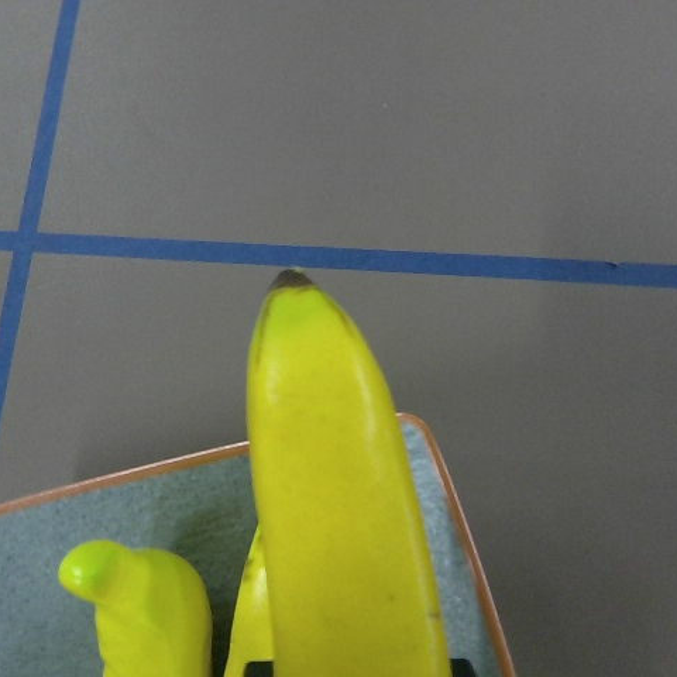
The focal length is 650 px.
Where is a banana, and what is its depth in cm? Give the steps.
Pixel: (347, 557)
Edges: (254, 486), (409, 468)
Apparent size = √((409 − 254)² + (486 − 468)²) = 156 px
Real size ≈ 3.3 cm
Depth = focal length × real size / apparent size = 650 × 3.3 / 156 = 13.8 cm
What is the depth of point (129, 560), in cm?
18.6
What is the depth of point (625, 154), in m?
0.29
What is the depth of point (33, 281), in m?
0.32
